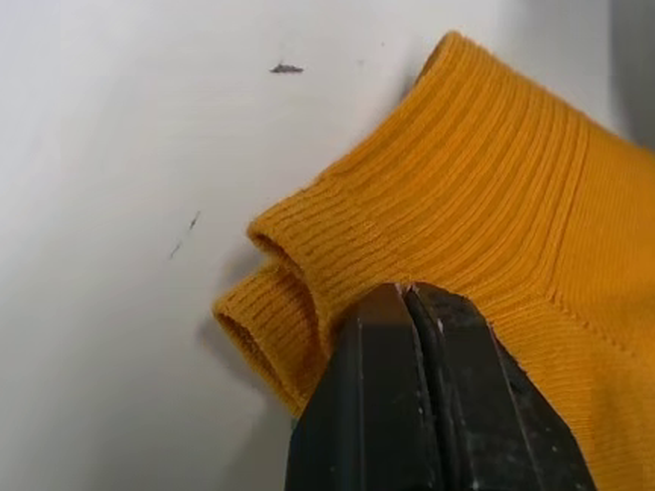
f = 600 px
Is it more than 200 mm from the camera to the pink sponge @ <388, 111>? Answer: This photo doesn't show any pink sponge.
